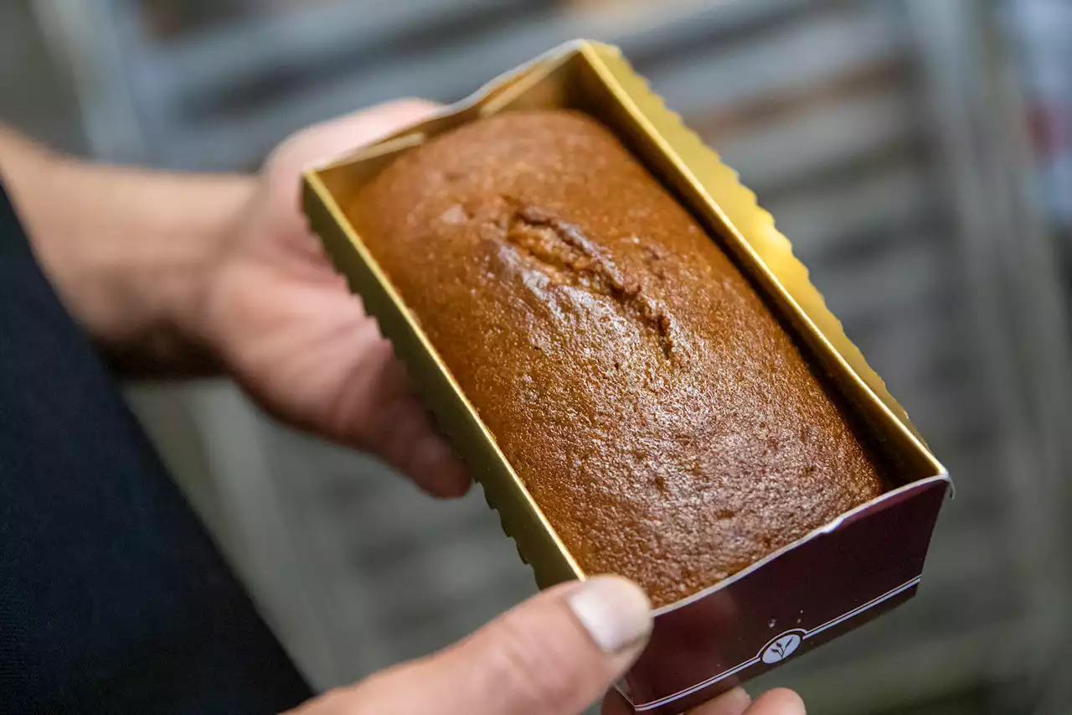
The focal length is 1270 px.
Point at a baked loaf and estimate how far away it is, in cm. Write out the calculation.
Location: (615, 351)
Edges: (421, 149), (791, 540)
Size in pixels = sqrt((791 - 421)**2 + (540 - 149)**2) = 538 px
Physical size ~ 13.5 cm
Depth = focal length * physical size / size in pixels = 1270 * 13.5 / 538 = 31.9 cm
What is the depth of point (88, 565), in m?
0.33
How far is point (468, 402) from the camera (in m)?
0.31
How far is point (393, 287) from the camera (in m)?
0.34
